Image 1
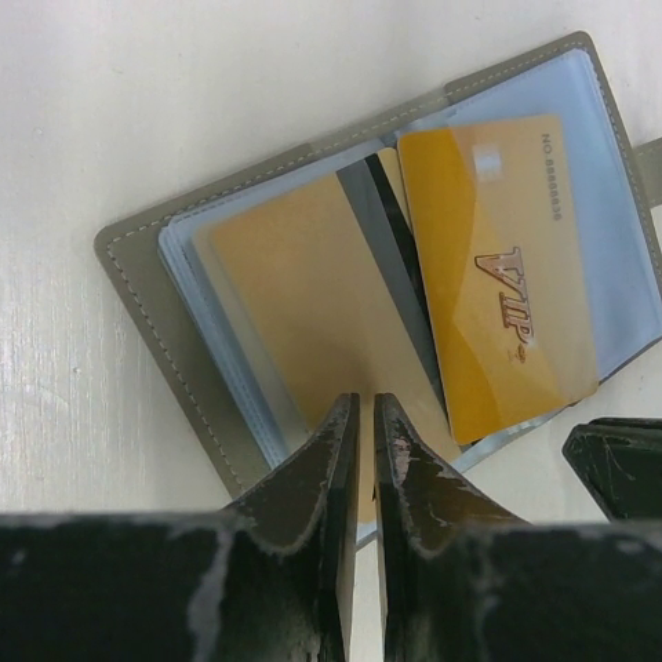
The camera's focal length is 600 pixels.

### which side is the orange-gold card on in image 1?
right

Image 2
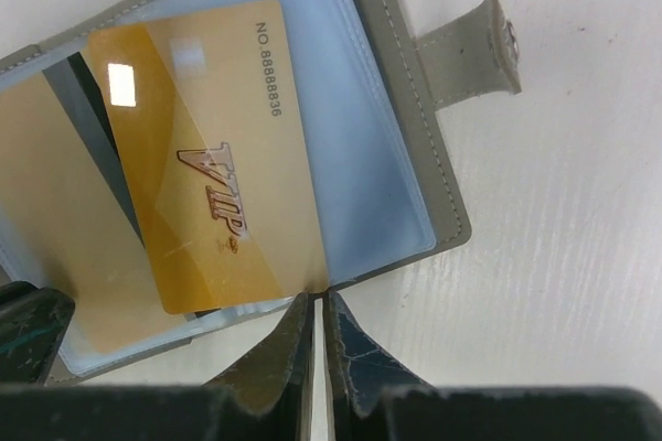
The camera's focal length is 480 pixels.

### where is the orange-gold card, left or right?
left

